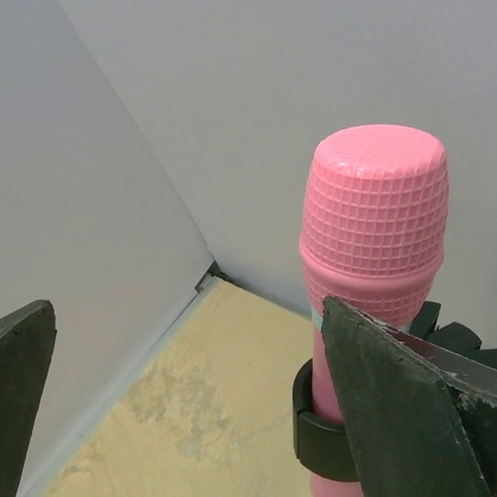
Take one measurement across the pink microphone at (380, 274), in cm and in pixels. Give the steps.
Physical span ≈ 3.5 cm
Edge pixels: (304, 267), (432, 279)
Span in the image = √((432 - 304)² + (279 - 267)²) = 129 px
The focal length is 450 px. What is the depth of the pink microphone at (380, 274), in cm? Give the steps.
Depth = focal length · physical span / span in the image = 450 · 3.5 / 129 = 12.2 cm
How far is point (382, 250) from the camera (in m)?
0.12
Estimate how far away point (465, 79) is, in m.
0.26
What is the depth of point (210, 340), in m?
0.68
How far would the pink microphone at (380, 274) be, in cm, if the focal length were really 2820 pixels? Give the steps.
Depth = focal length · physical span / span in the image = 2820 · 3.5 / 129 = 76.5 cm
